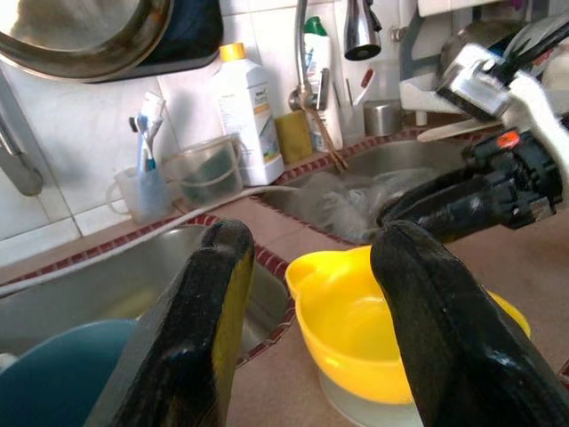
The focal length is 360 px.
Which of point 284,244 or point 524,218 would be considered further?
point 284,244

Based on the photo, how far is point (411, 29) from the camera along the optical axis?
0.755 meters

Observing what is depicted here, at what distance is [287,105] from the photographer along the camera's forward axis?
71.4 centimetres

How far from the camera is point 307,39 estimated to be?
0.659m

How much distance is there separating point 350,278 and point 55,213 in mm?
480

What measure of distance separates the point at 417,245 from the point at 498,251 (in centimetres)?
29.6

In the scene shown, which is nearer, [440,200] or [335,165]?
[440,200]

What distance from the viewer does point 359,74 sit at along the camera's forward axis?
2.567 ft

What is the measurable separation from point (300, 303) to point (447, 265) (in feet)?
0.522

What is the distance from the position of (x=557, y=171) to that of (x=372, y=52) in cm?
37.1

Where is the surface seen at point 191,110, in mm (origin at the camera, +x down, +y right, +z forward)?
(-170, -161, 610)

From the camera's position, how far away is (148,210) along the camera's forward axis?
547 mm

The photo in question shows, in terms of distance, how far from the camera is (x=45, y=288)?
0.471 meters

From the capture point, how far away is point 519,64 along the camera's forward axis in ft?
0.657

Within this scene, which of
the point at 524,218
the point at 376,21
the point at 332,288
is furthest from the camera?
the point at 376,21

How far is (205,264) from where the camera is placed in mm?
72

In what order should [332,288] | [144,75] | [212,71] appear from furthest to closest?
[212,71] > [144,75] > [332,288]

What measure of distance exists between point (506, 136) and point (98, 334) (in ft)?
0.833

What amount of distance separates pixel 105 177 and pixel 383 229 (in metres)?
0.555

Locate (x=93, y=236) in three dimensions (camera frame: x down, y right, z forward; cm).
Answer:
(4.0, -30.0, 55.6)

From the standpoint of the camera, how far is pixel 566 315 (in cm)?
24.9

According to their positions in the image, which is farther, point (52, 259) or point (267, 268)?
point (52, 259)

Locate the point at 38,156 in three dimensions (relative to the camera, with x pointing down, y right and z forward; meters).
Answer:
(-0.077, -0.350, 0.505)
